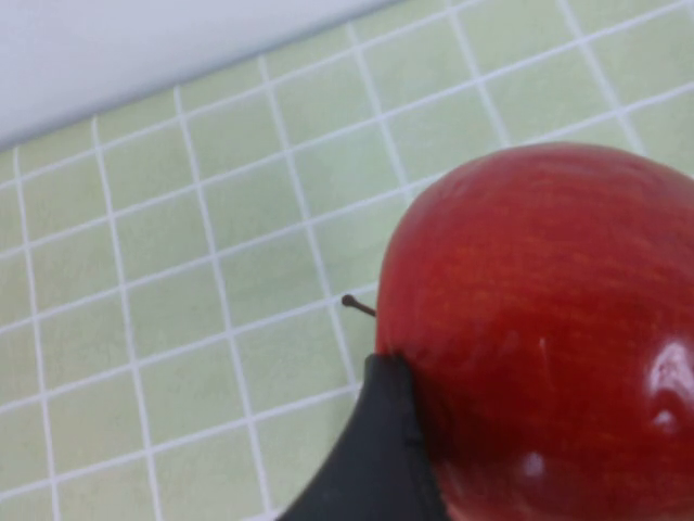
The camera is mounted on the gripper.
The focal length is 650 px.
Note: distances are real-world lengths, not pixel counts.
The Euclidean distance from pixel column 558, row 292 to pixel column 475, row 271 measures 0.014 meters.
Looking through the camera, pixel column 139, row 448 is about 0.306 meters away.
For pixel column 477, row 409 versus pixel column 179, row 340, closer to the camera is pixel column 477, row 409.
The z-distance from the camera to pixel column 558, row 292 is 0.103 meters.
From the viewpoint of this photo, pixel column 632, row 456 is 0.096 meters away.
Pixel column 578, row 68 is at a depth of 0.304 meters.
